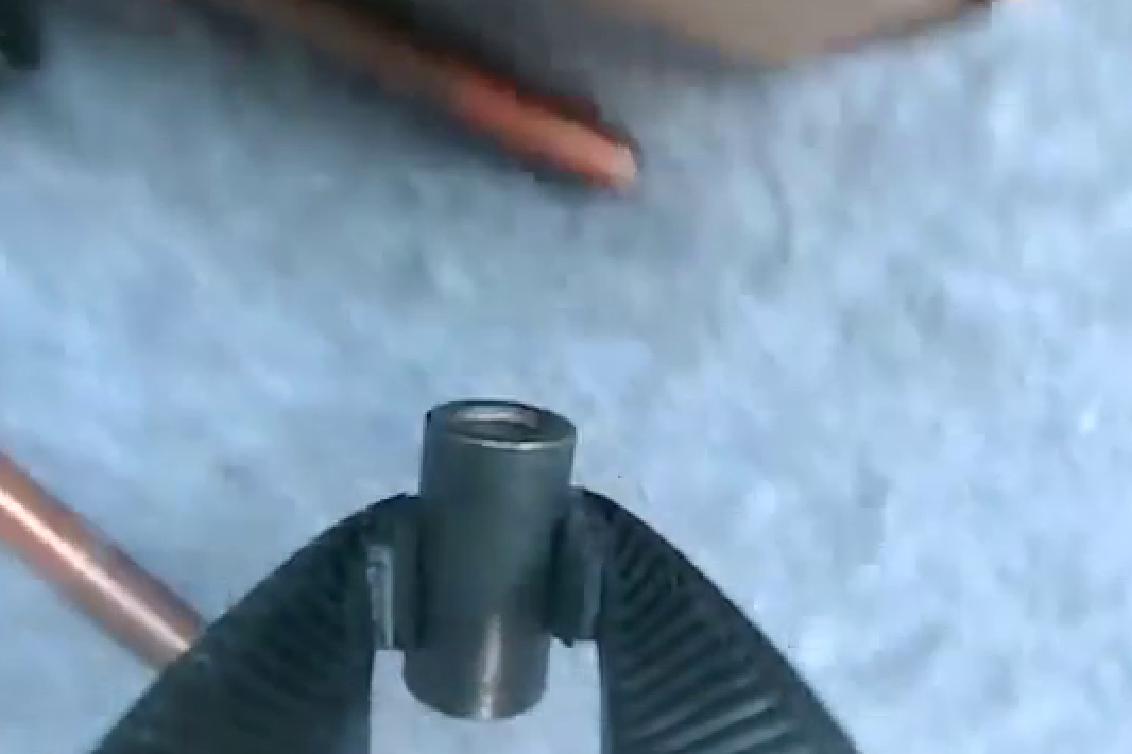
Which way, right or left, should the view swing so the shot moves off the copper bolt at (71, 555) and onto the dark cylinder at (495, 457)? Answer: right
Turned upside down by a half turn, would the image show the copper bolt at (71, 555) in its right half? Answer: yes
